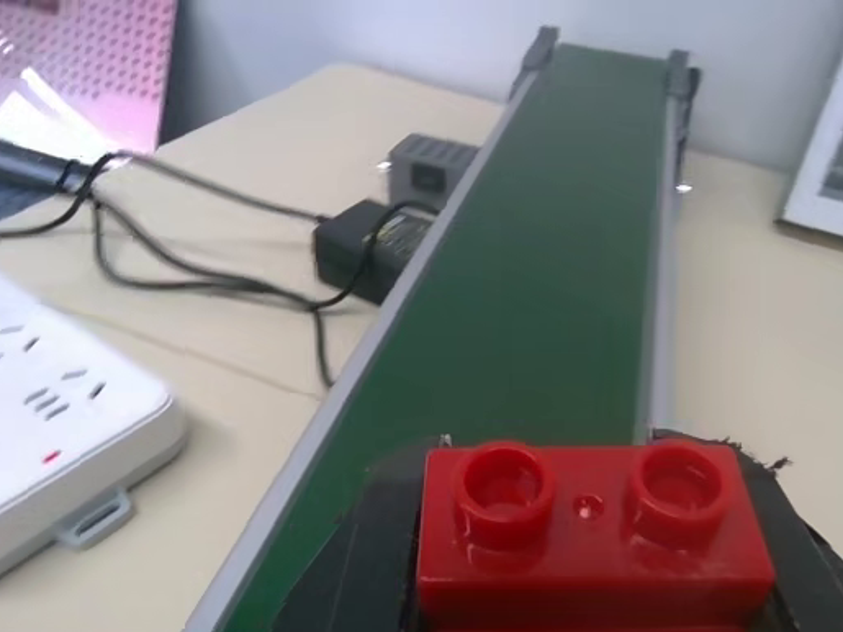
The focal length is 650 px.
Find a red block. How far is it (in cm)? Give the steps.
Location: (595, 580)
Endpoints: (423, 613), (753, 613)
Apparent size = 753 - 423 = 330 px
Real size ~ 3.4 cm
Depth = focal length * real size / apparent size = 650 * 3.4 / 330 = 6.7 cm
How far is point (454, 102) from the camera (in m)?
0.586
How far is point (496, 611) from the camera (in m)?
0.065
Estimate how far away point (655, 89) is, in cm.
44.0
